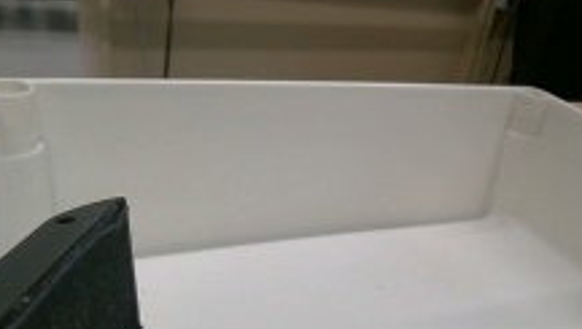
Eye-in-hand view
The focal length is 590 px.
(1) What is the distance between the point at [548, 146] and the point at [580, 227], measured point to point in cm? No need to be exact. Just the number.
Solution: 5
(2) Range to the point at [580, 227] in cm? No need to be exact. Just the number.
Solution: 31
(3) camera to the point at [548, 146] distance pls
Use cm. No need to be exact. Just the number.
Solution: 33
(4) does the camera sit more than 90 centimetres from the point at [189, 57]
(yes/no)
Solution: yes
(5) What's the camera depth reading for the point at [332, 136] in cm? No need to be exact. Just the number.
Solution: 30
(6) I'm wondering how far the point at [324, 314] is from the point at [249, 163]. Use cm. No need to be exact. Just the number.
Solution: 8
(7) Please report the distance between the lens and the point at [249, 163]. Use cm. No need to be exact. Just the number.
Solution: 29
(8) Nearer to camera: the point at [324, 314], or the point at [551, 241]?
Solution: point at [324, 314]
